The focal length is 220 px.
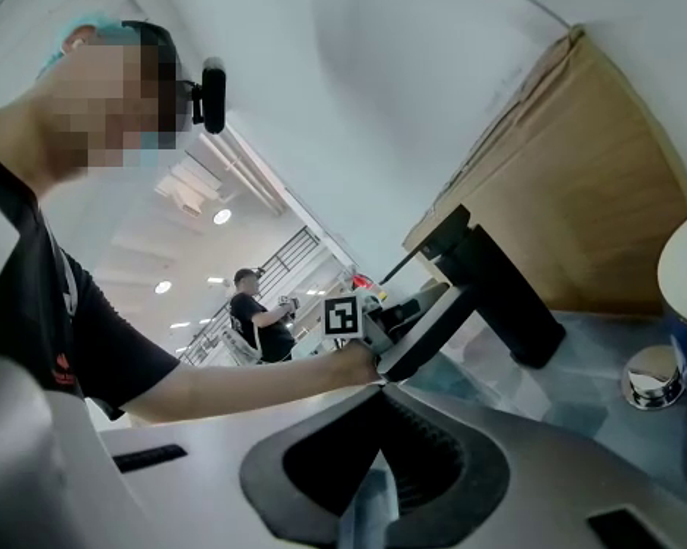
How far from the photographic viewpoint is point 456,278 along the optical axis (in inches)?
7.12

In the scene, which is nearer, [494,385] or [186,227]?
[494,385]

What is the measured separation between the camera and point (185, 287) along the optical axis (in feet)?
22.818

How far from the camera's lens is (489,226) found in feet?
0.765

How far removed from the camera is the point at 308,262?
7257mm

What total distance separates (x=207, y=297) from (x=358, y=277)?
5.642 meters

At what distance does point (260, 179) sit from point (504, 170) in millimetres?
7080

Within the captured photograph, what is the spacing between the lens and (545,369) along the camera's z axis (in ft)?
0.475

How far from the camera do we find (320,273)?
7148mm

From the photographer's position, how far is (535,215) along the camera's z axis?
6.19 inches

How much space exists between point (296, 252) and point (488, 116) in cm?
739.8

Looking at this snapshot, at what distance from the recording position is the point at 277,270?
7.349 metres

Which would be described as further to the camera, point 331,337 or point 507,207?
point 331,337

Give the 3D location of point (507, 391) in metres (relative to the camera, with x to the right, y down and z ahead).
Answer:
(0.163, 0.122, 0.169)

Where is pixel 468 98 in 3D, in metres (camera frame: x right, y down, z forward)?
(0.118, -0.184, 0.169)

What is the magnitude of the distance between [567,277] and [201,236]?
799.1 centimetres

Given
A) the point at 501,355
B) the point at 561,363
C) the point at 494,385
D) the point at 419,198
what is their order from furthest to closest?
1. the point at 419,198
2. the point at 501,355
3. the point at 494,385
4. the point at 561,363
